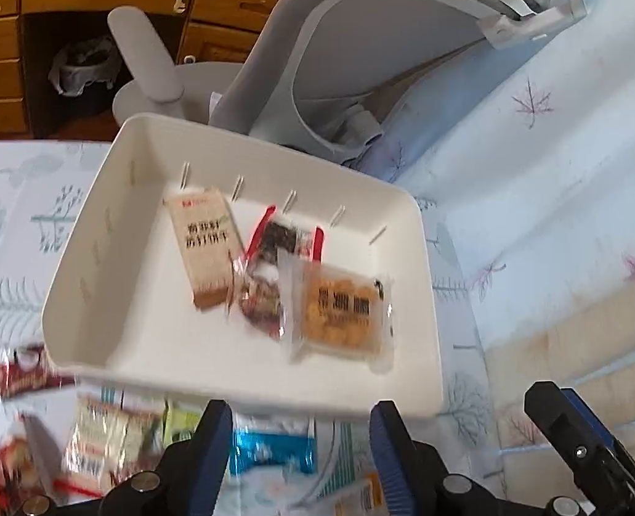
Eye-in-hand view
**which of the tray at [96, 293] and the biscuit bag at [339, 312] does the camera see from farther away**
That's the biscuit bag.

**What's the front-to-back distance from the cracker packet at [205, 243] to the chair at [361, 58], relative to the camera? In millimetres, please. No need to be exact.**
130 mm farther.

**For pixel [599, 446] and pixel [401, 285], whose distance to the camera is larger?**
Pixel [401, 285] is farther.

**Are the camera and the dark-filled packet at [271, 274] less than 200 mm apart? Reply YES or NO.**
NO

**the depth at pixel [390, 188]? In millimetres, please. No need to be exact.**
403 mm from the camera.

